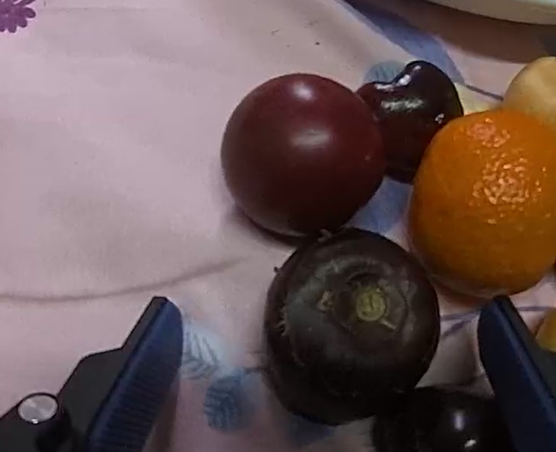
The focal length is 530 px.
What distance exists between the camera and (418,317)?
11.1 centimetres

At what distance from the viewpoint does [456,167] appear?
11.4 centimetres

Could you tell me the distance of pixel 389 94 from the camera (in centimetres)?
14.0

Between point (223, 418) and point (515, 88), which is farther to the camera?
point (515, 88)

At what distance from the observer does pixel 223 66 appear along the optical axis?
6.44 inches

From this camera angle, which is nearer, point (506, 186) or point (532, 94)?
point (506, 186)

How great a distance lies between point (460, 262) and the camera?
11.7 cm

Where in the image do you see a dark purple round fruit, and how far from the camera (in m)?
[351, 322], 0.109 m

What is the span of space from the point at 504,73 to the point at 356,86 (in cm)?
6.2

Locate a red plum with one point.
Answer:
(302,157)

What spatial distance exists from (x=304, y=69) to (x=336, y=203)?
66mm

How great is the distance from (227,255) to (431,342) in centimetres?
5.5

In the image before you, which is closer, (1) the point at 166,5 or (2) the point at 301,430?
(2) the point at 301,430

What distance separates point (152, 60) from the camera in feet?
0.530

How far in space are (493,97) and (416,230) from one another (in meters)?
0.078

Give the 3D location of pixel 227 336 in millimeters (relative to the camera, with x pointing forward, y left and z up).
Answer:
(125, 12, -27)

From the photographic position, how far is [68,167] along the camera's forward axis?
0.461 feet

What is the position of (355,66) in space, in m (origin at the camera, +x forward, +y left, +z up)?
(0.168, -0.025, 0.053)

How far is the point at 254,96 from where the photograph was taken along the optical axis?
124mm
